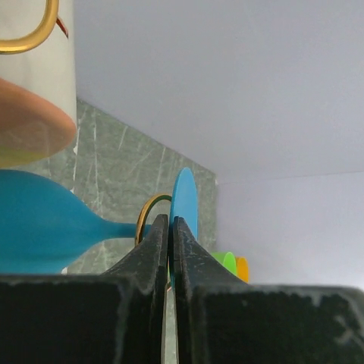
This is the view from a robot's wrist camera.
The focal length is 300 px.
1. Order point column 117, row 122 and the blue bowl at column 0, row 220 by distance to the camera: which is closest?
the blue bowl at column 0, row 220
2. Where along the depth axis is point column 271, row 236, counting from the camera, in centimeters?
93.9 cm
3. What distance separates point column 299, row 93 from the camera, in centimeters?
48.0 cm
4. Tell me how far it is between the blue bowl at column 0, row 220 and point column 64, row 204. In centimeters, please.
3.4 cm
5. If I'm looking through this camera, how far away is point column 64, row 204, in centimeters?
17.4 cm
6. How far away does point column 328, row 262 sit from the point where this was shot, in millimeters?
848 mm
